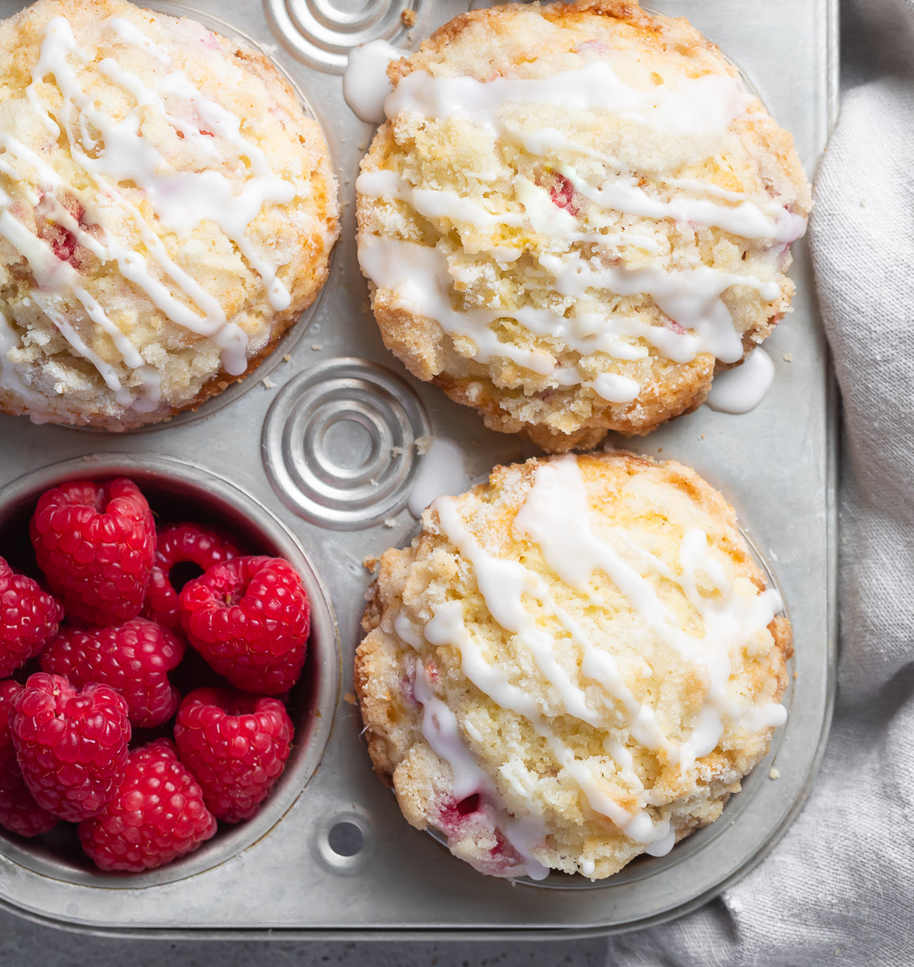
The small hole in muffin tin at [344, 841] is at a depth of twenty-six centimetres.
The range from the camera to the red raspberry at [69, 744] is twenty-three centimetres.
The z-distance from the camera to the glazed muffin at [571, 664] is twenty-three centimetres.
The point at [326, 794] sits twenty-six centimetres from the camera.
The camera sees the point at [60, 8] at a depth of twenty-four centimetres.
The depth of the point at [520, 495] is twenty-four centimetres.
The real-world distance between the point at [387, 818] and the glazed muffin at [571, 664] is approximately five centimetres.
